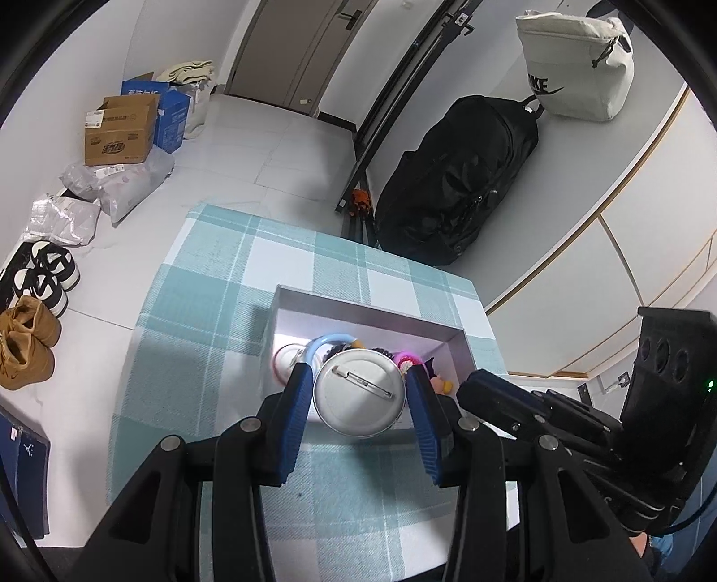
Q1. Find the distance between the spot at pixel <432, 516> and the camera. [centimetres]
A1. 18.5 centimetres

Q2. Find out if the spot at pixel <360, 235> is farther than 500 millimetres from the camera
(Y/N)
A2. Y

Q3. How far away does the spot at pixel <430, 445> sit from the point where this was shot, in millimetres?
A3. 75 millimetres

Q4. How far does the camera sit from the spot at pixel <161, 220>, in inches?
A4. 28.4 inches

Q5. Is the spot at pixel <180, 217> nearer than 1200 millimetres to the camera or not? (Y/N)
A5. Y

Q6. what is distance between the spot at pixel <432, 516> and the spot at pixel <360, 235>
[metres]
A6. 1.007 metres

